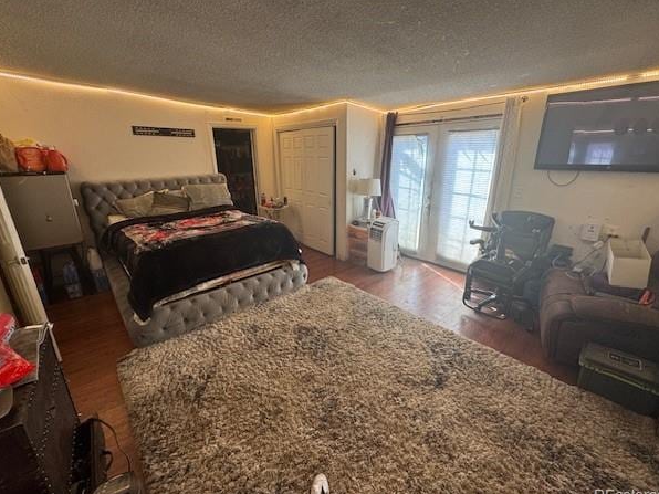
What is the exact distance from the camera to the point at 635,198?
2476 millimetres

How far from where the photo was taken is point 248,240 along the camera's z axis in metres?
2.76

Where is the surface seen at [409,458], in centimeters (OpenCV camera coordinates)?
(41, 108, 141)

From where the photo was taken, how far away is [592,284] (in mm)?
2262

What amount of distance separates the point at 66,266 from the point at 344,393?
3.30 m

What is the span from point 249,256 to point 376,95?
2.38 metres

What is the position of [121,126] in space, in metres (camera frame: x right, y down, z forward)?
(-2.63, -1.53, 3.38)

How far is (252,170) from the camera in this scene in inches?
194

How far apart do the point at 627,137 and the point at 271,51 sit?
315cm

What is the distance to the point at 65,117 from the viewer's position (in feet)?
9.88

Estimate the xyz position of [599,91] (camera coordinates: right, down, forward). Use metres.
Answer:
(2.48, -1.43, 2.46)

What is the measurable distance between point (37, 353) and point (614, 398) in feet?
9.95

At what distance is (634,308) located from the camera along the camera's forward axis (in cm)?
178

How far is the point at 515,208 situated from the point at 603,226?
76 centimetres

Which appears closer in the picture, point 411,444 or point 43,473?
point 43,473

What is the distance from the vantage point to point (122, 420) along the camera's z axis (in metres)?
1.64

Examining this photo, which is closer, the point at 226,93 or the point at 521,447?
the point at 521,447

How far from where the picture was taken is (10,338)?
108cm

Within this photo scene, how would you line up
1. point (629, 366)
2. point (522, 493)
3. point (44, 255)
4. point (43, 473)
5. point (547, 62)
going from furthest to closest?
1. point (44, 255)
2. point (547, 62)
3. point (629, 366)
4. point (522, 493)
5. point (43, 473)

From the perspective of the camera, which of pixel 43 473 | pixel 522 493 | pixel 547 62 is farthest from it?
pixel 547 62

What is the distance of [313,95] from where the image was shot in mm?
3205

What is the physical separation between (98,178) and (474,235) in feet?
16.1
